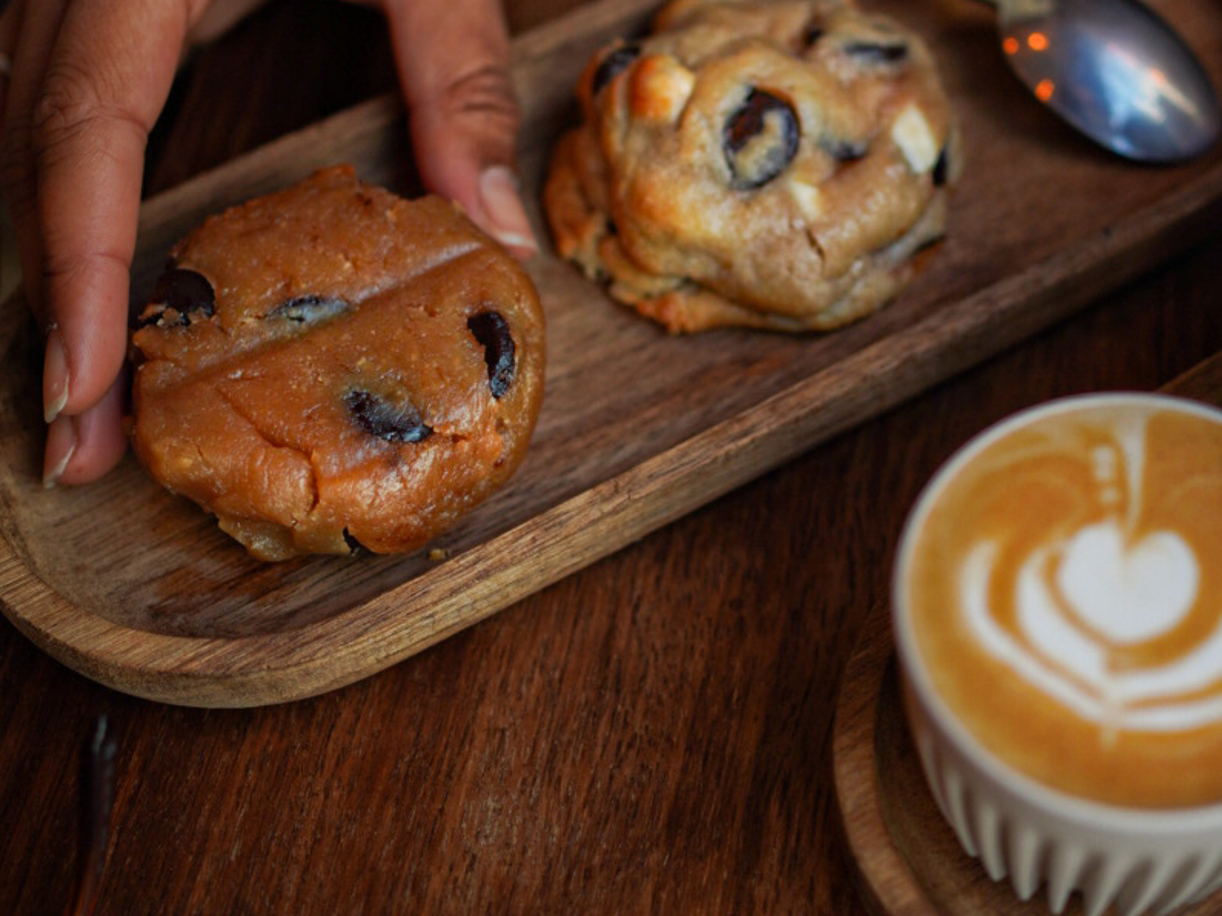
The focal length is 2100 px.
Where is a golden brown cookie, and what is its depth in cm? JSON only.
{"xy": [337, 366], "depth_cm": 36.0}
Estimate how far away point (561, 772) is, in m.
0.339
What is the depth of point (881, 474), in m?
0.375
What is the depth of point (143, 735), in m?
0.344
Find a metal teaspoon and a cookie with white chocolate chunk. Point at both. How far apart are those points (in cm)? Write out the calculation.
Metal teaspoon: pixel (1035, 8), depth ~ 42.2 cm
Cookie with white chocolate chunk: pixel (757, 162), depth ~ 38.9 cm
Offset across the image ~ 6.4 cm
Depth offset = 42.2 - 38.9 = 3.3 cm
Total distance = sqrt(offset across the image**2 + depth offset**2) = sqrt(6.4**2 + 3.3**2) = 7.2 cm
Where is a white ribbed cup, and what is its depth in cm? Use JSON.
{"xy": [1095, 827], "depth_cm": 27.6}
